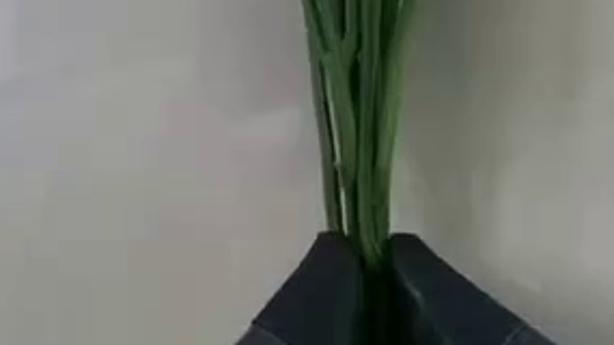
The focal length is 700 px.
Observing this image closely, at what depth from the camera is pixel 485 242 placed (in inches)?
5.09

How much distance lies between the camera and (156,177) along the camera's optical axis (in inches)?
6.67

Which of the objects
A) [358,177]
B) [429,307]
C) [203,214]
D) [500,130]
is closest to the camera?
[429,307]

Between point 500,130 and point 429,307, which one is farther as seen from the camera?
point 500,130

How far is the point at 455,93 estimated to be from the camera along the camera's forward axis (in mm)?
139

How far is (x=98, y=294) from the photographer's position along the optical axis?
0.556 feet

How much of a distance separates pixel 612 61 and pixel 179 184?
9.7 centimetres

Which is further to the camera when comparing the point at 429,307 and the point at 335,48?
the point at 335,48

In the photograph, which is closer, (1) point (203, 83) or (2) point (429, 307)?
(2) point (429, 307)

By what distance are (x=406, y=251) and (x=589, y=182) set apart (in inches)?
1.74

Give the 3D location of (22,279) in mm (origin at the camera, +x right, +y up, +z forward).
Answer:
(-74, -28, 182)

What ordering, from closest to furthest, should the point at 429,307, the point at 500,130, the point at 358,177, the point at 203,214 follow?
the point at 429,307 < the point at 358,177 < the point at 500,130 < the point at 203,214

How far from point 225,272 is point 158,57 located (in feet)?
0.20

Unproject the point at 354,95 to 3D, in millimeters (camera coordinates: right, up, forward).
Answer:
(8, 12, 113)

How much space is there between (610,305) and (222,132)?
0.09m

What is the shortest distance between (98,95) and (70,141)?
0.047 ft

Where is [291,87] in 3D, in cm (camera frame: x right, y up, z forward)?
(-0.3, 1.9, 15.7)

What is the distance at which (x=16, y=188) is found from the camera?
0.630ft

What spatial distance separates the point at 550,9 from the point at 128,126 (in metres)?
0.10

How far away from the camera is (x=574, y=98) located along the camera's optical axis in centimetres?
12.8

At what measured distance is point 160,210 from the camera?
0.17 m

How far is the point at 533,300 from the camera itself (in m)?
0.12

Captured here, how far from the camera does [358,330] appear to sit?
77mm
